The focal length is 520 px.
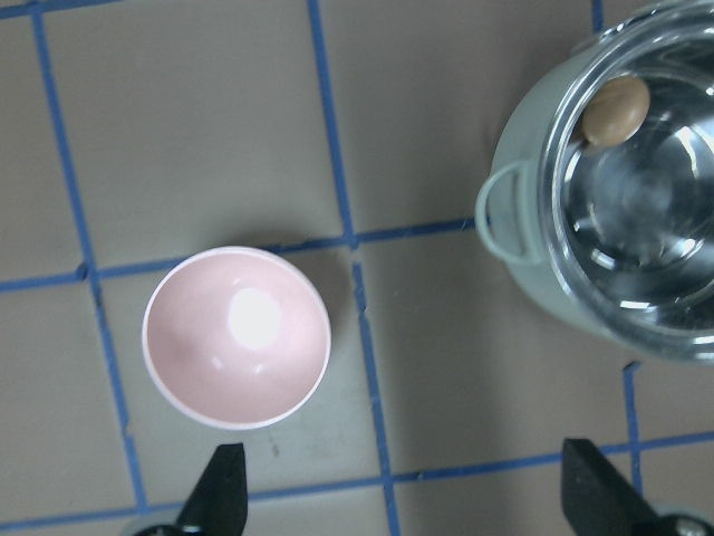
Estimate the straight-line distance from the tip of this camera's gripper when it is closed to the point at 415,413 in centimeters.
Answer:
35.6

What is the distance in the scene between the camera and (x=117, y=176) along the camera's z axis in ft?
1.577

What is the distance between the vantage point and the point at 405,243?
0.481 metres

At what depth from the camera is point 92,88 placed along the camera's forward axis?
1.543ft

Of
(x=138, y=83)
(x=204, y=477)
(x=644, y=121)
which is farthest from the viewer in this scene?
(x=138, y=83)

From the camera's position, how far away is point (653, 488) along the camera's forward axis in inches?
19.95

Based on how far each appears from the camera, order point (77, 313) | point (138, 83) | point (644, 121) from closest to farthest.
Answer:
1. point (644, 121)
2. point (138, 83)
3. point (77, 313)

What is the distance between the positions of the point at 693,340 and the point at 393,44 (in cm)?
33.5

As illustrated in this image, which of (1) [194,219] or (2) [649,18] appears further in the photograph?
(1) [194,219]

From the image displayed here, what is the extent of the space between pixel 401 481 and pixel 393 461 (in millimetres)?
22

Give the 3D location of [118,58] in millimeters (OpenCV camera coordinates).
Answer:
(-220, -189, 466)

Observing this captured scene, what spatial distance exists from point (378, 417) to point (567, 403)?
0.599 ft

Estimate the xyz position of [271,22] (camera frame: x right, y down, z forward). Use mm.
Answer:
(-80, -217, 457)

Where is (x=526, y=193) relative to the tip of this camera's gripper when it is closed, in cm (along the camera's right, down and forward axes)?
(10.5, -11.1, 20.7)

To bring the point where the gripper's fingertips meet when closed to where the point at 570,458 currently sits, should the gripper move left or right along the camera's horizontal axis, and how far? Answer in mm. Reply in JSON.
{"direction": "right", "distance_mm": 45}

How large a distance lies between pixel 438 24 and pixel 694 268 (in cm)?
29.8

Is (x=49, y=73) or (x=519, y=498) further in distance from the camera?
(x=519, y=498)

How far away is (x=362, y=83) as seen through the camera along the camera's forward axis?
0.462m

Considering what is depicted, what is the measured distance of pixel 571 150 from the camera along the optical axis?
43.3cm

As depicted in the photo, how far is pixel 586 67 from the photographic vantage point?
341 mm

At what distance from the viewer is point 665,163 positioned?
425 millimetres

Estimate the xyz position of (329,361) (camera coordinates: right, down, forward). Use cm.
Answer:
(-3.1, 9.1, 49.9)

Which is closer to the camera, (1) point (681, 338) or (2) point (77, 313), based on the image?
(1) point (681, 338)

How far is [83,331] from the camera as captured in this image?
503mm

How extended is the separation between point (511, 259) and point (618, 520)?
29.3 cm

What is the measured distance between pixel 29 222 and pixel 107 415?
0.202 metres

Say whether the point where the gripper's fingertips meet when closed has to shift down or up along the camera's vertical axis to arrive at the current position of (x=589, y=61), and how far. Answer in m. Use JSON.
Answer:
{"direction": "up", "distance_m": 0.194}
